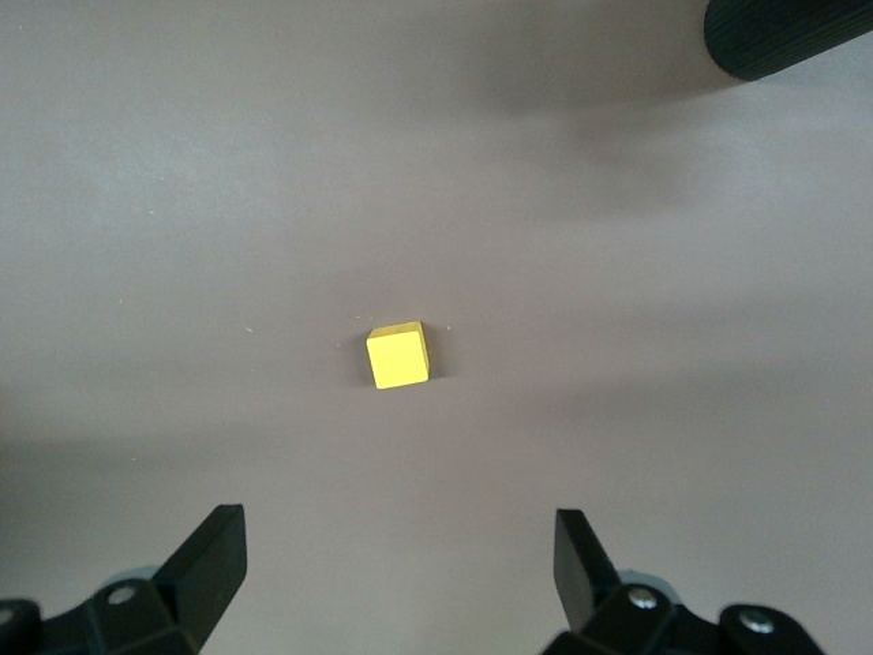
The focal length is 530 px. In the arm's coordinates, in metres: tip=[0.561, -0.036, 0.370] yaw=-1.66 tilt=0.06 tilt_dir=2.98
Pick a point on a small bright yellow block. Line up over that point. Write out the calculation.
Small bright yellow block: pixel (396, 347)
Where the gripper would land: (426, 324)
Offset right in the picture ≈ -0.028 m
Offset up in the picture ≈ -0.013 m
Picture right, in the arm's axes = (cos(yaw), sin(yaw)) = (cos(-1.66), sin(-1.66)) = (-0.089, -0.996)
Picture up, in the arm's axes = (-sin(yaw), cos(yaw)) = (0.996, -0.089)
Move = offset right × picture right + offset up × picture up = -0.028 × (-0.089, -0.996) + (-0.013) × (0.996, -0.089) = (-0.010, 0.029) m
Target = tip + move = (0.561, -0.036) + (-0.010, 0.029) = (0.551, -0.007) m
Distance to move = √((-0.010)² + 0.029²) = 0.031 m
Lined up before moving (within 0.02 m)? 0.031 ≥ 0.02, so no
